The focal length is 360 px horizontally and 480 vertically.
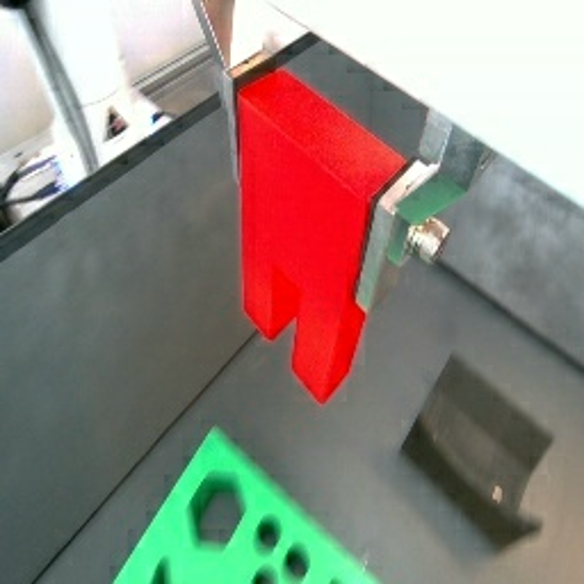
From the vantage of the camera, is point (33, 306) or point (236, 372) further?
point (236, 372)

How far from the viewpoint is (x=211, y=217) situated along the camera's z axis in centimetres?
44.3

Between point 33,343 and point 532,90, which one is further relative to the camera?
point 33,343

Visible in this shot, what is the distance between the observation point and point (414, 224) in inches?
3.97

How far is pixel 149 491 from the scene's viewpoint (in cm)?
39.0

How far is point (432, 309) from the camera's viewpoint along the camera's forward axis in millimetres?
504

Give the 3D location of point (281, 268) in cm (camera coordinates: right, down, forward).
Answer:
(-0.2, -0.9, 16.6)

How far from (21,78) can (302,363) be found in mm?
844

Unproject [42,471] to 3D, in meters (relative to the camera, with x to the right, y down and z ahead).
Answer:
(-0.240, 0.131, 0.350)

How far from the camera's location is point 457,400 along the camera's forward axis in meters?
0.427

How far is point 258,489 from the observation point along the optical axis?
34.4 cm

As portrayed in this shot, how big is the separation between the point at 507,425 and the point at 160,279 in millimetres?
414

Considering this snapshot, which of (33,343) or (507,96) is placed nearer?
(507,96)

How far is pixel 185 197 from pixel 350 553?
1.133 feet

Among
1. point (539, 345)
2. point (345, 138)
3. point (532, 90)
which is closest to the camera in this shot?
point (532, 90)

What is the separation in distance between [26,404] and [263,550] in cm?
25.0

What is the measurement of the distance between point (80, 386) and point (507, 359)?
514mm

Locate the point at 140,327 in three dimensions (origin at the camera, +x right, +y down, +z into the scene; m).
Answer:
(-0.162, 0.028, 0.400)

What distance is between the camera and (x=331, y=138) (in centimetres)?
12.5

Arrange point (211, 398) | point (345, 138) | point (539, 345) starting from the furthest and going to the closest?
point (539, 345) → point (211, 398) → point (345, 138)

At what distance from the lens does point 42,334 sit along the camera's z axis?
1.142 feet

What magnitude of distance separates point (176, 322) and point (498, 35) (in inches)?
15.80

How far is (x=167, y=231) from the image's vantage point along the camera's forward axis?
0.415 meters
